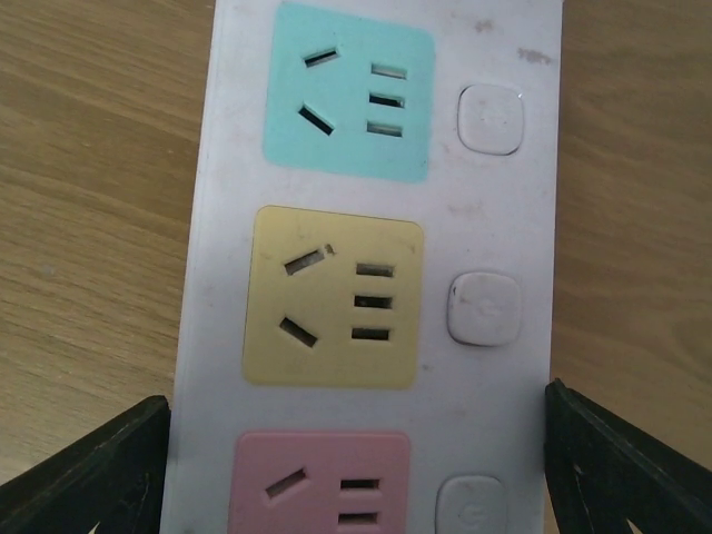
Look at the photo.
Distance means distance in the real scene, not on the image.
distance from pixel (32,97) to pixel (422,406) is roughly 0.134 meters
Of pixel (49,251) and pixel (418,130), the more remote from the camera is pixel (49,251).
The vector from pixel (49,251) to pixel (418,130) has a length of 0.104 meters.
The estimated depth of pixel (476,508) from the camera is 0.086 meters.
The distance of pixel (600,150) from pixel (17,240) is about 0.170 meters.
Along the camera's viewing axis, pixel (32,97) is 0.121 meters out.
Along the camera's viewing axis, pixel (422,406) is 0.085 meters out.
